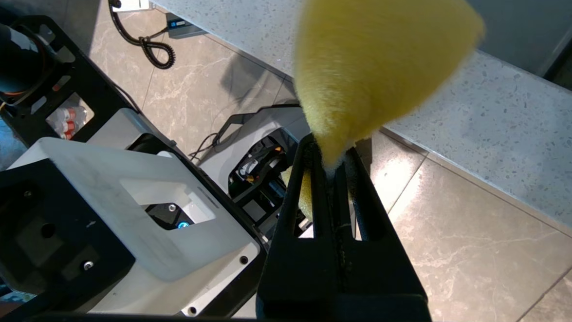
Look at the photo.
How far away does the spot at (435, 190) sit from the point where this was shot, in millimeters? 1212
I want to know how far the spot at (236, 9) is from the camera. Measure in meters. 0.367
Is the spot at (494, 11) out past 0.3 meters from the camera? Yes.
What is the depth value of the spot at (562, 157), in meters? 0.267
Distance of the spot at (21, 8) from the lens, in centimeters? 183.8
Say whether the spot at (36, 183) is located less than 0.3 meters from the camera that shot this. Yes.
